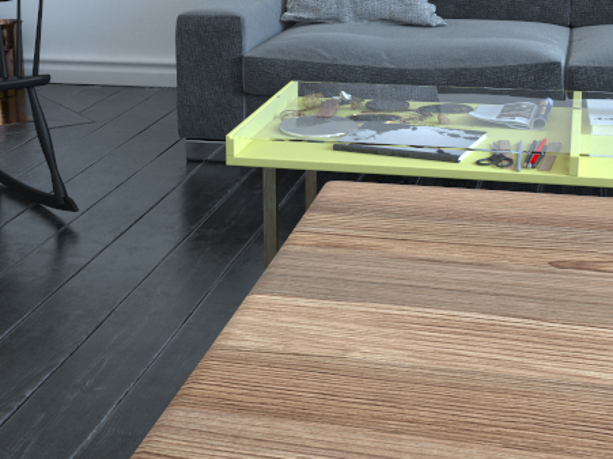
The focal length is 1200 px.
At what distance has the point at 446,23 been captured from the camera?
400 centimetres

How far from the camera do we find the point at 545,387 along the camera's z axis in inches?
26.3

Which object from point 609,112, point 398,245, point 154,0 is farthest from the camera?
point 609,112

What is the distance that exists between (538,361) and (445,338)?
0.06m

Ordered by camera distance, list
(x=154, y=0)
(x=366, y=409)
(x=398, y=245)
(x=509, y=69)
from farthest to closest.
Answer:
1. (x=154, y=0)
2. (x=509, y=69)
3. (x=398, y=245)
4. (x=366, y=409)

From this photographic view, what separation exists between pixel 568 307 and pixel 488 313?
5cm

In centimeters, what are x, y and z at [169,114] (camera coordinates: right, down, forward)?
(-52, -44, 450)

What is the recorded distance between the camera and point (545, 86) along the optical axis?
138 inches

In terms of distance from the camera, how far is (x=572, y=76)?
348 centimetres

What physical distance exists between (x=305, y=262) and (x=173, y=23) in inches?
165

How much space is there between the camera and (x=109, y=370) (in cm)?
235

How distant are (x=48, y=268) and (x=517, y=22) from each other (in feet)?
6.47

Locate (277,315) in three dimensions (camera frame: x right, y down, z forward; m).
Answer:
(-0.02, 0.05, 0.76)

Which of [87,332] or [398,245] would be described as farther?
[87,332]

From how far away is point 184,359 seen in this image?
7.88 feet

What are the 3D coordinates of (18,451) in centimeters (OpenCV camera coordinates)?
(-49, 38, 203)

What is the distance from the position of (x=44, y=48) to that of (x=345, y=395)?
15.3 feet

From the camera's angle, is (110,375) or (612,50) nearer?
(110,375)

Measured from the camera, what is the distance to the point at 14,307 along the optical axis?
2649 millimetres

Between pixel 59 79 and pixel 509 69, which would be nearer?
pixel 509 69

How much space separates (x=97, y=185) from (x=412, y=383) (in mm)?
3004

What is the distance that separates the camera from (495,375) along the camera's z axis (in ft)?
2.23

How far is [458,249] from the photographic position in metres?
0.87
